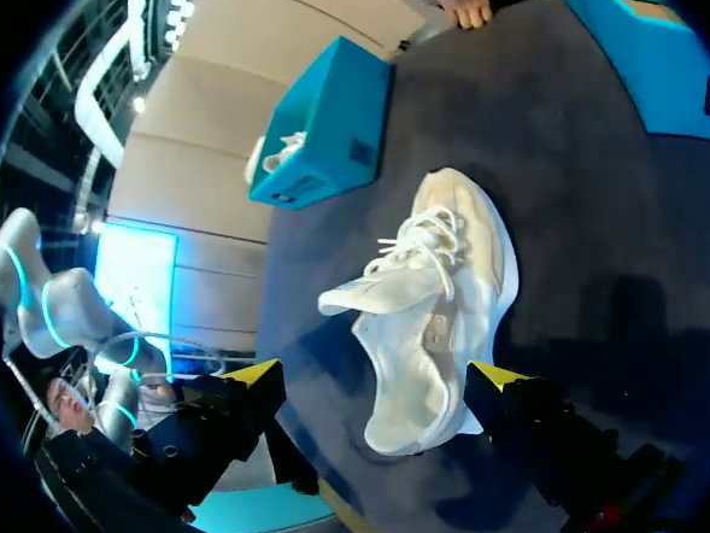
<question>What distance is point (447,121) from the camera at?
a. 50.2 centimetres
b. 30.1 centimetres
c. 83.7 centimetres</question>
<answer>b. 30.1 centimetres</answer>
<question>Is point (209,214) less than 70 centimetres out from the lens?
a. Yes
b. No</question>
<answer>b. No</answer>
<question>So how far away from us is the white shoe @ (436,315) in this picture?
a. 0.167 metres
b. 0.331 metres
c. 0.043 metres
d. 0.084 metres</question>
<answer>a. 0.167 metres</answer>
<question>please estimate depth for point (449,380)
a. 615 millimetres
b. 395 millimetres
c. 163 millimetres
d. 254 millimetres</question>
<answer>c. 163 millimetres</answer>
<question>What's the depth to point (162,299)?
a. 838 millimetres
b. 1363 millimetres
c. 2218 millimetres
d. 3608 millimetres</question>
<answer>b. 1363 millimetres</answer>
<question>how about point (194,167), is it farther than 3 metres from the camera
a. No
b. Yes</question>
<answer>a. No</answer>
